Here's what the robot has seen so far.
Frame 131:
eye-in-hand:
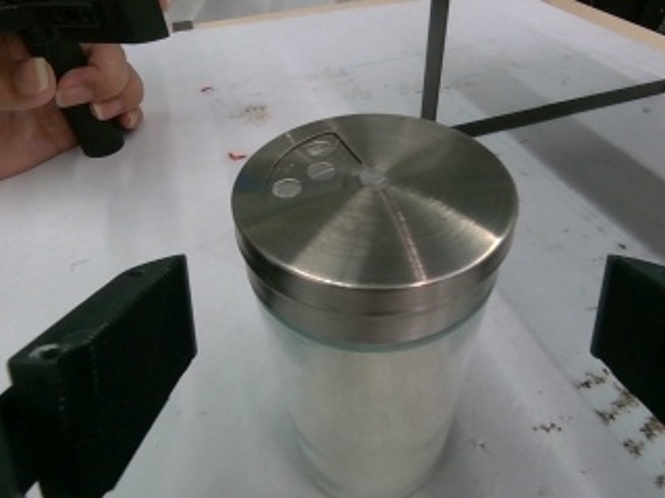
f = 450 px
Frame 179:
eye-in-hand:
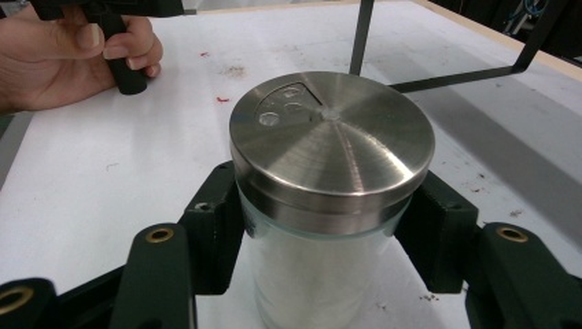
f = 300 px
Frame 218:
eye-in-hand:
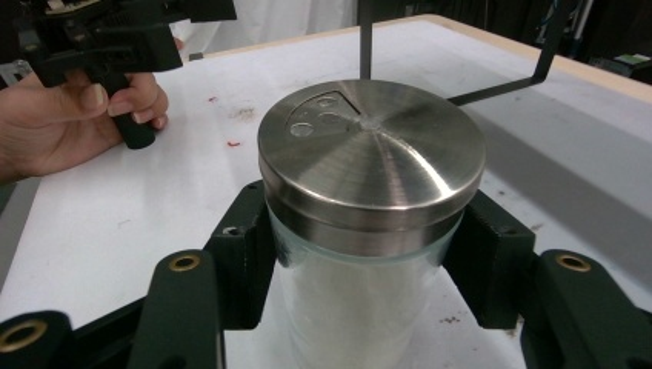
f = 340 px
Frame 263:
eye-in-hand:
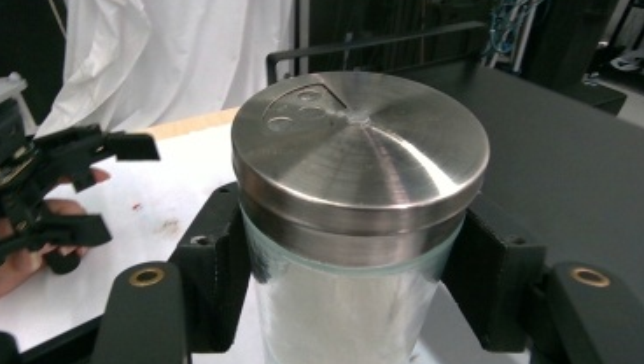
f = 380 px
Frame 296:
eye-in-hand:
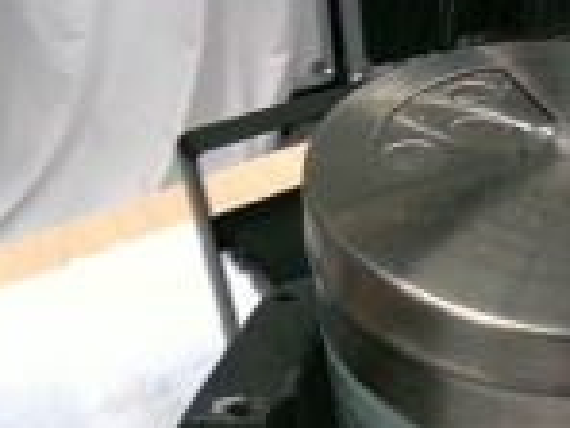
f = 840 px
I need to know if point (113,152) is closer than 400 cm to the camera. yes
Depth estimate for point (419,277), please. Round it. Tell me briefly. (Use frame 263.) Maybe 6 cm.
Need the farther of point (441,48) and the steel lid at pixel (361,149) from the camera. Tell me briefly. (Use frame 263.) Point (441,48) is more distant.
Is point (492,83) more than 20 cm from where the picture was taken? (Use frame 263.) yes
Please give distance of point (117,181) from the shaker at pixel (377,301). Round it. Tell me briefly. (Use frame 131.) Straight line: 24 cm.
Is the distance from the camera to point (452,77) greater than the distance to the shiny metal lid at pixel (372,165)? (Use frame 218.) yes
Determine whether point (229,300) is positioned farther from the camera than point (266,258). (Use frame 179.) yes
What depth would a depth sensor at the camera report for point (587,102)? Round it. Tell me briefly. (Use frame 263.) About 146 cm from the camera.
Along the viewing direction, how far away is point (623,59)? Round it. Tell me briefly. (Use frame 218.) Approximately 119 cm.
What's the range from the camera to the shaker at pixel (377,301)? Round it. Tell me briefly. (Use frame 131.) It's roughly 6 cm from the lens.
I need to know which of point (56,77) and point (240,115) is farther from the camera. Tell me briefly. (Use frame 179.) The more distant is point (56,77).
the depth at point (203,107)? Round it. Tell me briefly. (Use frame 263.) 175 cm, roughly.
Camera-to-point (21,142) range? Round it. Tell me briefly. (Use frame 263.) Estimated at 28 cm.
